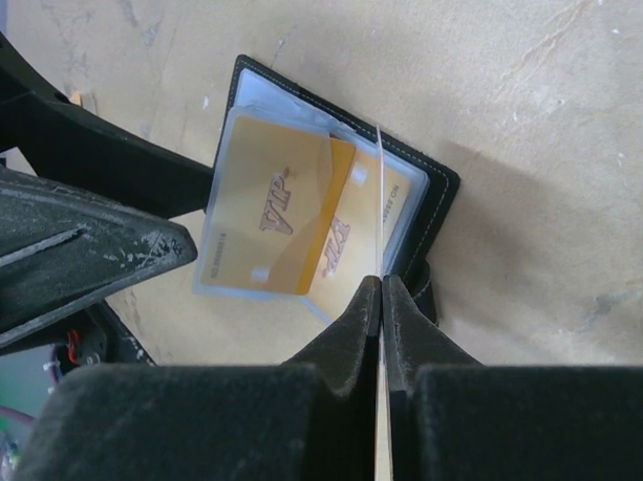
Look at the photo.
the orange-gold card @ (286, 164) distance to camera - 19.4 cm
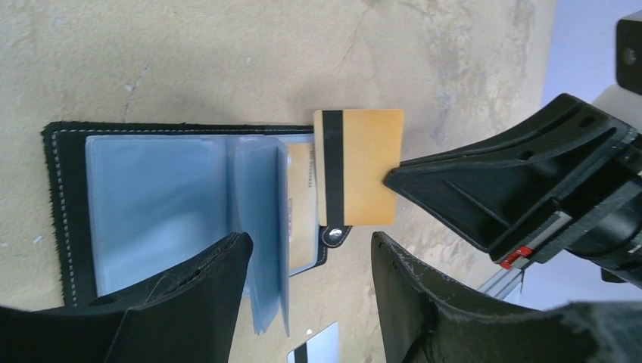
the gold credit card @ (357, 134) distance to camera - 19.5 cm
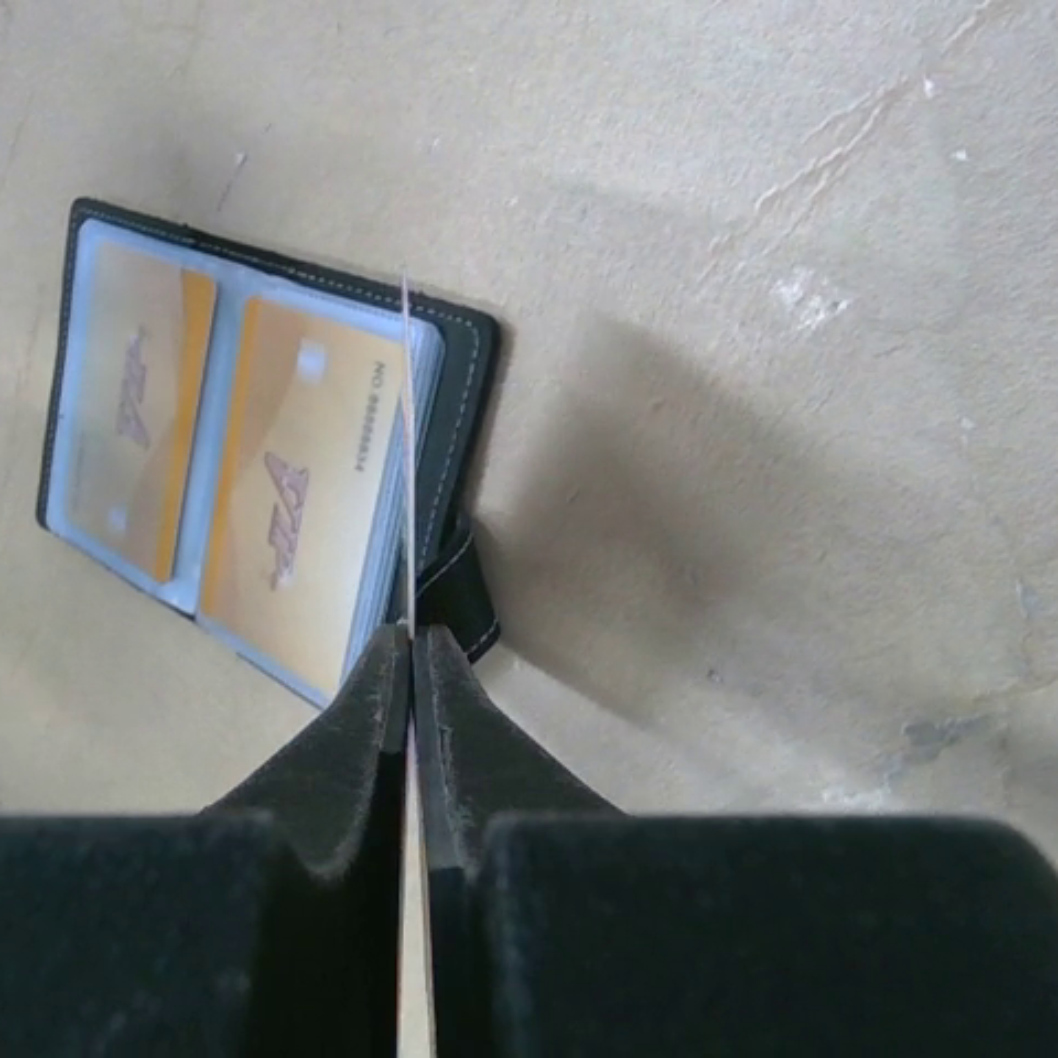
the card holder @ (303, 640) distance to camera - 23.6 cm
